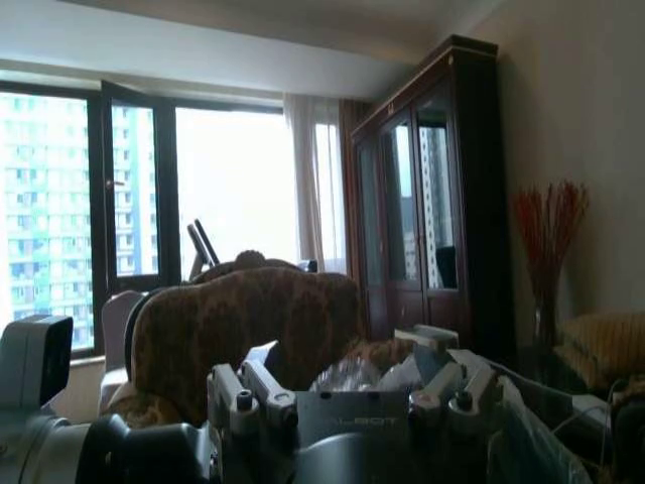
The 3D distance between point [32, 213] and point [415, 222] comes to 3393 millimeters.
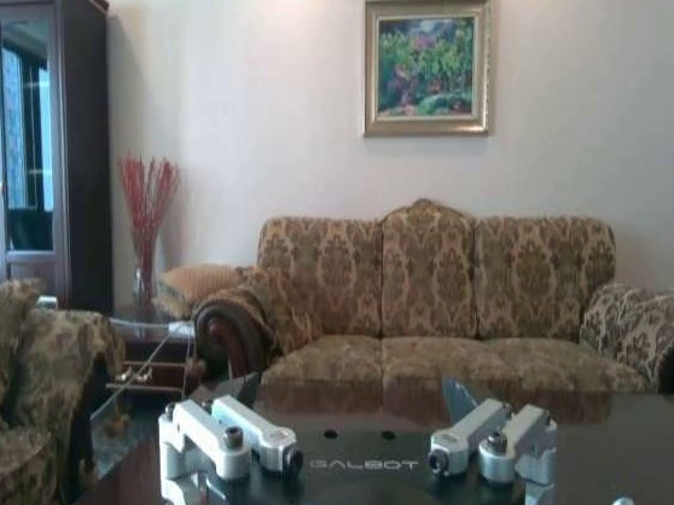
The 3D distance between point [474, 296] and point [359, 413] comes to 1383 millimeters.
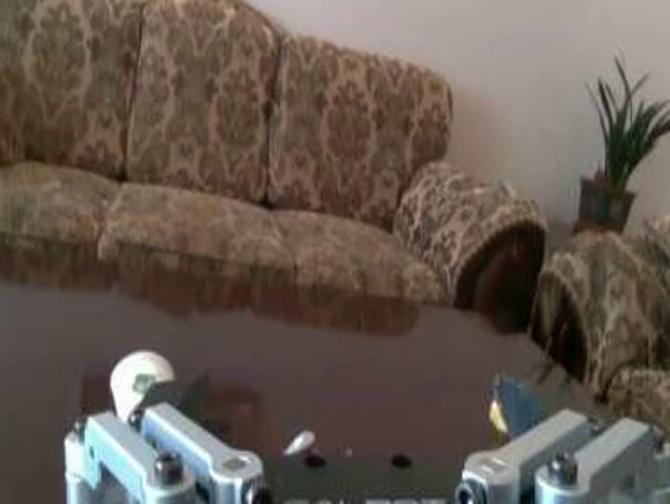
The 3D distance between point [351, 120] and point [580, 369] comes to 1119 millimeters.
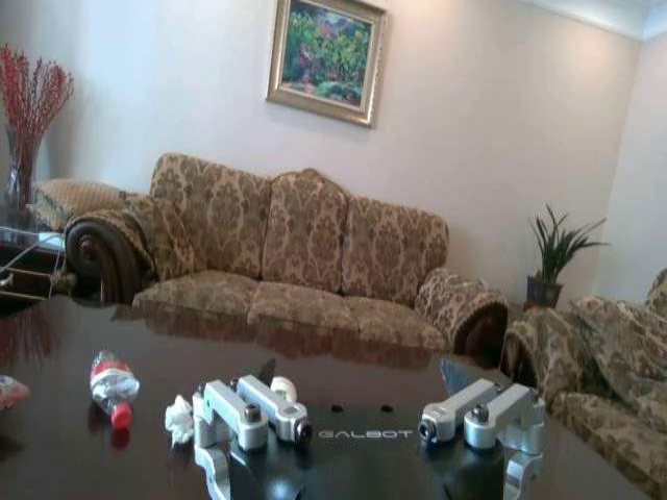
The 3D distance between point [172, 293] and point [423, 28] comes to 2340 millimeters.
